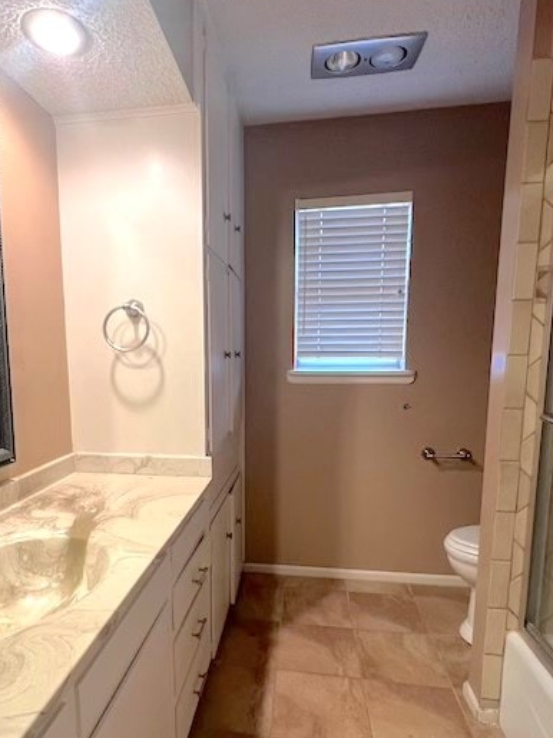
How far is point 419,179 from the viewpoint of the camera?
245cm

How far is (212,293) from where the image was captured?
68.2 inches

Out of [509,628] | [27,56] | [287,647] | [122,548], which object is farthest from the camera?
[287,647]

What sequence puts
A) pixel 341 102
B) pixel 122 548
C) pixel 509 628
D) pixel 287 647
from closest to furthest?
pixel 122 548 < pixel 509 628 < pixel 287 647 < pixel 341 102

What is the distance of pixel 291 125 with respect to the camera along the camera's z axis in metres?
2.50

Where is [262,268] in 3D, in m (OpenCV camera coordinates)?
(-0.09, -0.50, 2.53)

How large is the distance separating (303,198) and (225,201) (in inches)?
24.2

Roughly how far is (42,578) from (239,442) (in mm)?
1412

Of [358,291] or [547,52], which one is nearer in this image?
[547,52]

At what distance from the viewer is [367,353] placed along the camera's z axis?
2562 mm

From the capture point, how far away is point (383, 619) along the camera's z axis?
7.22 feet

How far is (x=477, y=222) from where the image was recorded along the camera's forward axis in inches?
96.2

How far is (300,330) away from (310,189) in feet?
2.27

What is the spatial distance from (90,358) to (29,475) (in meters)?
0.48

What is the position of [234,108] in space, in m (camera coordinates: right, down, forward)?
(-0.21, -1.14, 2.23)

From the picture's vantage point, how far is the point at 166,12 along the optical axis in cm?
131

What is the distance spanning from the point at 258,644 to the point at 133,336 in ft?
4.68

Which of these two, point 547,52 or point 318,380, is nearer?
point 547,52

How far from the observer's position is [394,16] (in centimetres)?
181

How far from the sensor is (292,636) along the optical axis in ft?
6.63

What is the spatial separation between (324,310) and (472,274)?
0.71 meters

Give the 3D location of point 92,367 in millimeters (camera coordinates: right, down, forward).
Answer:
(-682, 2, 1675)

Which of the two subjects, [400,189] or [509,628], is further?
[400,189]
